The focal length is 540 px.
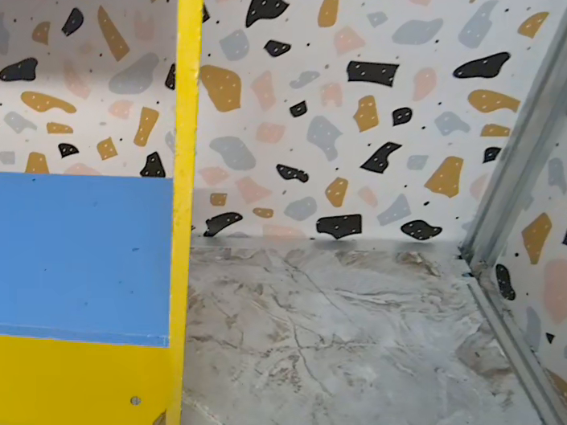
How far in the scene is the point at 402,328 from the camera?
0.648 m

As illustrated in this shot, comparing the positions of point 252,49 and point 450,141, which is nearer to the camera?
point 252,49

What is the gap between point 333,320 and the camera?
63.8 centimetres

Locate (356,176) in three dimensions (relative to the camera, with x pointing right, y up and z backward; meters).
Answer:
(0.078, 0.040, -0.727)

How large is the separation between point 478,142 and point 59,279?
50.9 cm

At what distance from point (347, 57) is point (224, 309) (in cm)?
28.8

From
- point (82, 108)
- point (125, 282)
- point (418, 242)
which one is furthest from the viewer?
point (418, 242)

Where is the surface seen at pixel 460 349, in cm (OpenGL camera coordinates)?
(16.7, -13.3, -63.8)

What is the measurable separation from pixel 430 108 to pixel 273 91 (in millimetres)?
173

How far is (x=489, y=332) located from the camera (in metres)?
0.665

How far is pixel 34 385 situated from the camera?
0.482 m

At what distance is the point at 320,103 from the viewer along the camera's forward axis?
0.664 meters

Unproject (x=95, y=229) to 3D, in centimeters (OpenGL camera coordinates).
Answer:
(-17.0, -1.4, -47.3)

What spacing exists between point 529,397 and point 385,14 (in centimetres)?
37.3

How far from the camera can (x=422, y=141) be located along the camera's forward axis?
0.712m

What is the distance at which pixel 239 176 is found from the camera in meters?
0.700

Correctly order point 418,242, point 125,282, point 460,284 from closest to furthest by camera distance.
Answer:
point 125,282 < point 460,284 < point 418,242

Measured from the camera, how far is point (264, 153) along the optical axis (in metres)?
0.687

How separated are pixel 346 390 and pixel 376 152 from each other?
10.76 inches

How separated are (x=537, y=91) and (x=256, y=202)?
30.5 cm

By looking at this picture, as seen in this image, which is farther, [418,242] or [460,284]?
[418,242]

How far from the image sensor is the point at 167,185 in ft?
1.773
